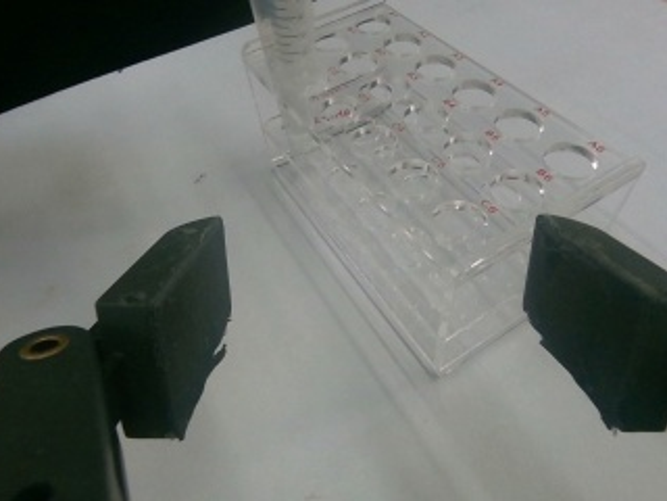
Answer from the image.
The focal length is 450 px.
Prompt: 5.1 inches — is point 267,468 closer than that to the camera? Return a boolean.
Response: False

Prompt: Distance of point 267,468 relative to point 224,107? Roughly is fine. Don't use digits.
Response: Nine inches

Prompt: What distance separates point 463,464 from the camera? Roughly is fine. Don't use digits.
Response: Six inches

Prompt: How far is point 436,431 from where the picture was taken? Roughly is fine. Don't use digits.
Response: Seven inches

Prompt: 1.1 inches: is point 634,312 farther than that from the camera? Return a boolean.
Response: True

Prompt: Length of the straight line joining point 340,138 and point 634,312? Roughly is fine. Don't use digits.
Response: Five inches

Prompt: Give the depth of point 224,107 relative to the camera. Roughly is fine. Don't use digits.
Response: Twelve inches

